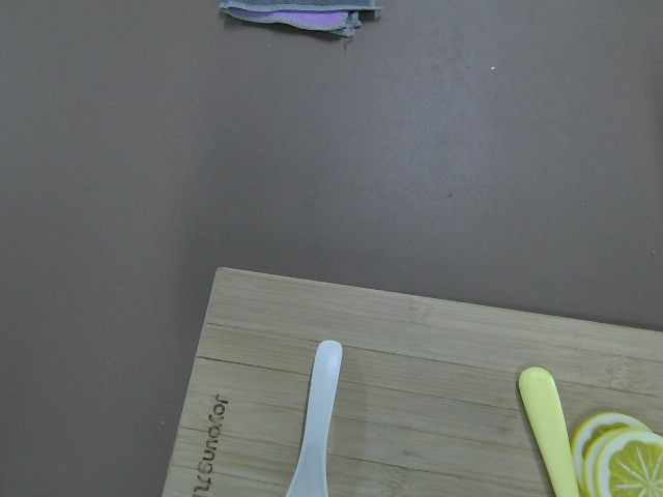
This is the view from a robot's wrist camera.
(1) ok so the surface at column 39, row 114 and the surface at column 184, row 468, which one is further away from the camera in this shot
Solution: surface at column 39, row 114
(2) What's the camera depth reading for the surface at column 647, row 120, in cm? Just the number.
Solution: 38.4
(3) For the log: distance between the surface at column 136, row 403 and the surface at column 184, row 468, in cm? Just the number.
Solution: 6.0
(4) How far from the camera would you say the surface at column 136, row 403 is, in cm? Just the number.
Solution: 32.9
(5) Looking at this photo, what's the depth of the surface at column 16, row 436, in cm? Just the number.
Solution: 32.4
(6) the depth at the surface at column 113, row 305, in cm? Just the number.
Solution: 35.0
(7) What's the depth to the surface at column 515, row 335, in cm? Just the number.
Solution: 32.0
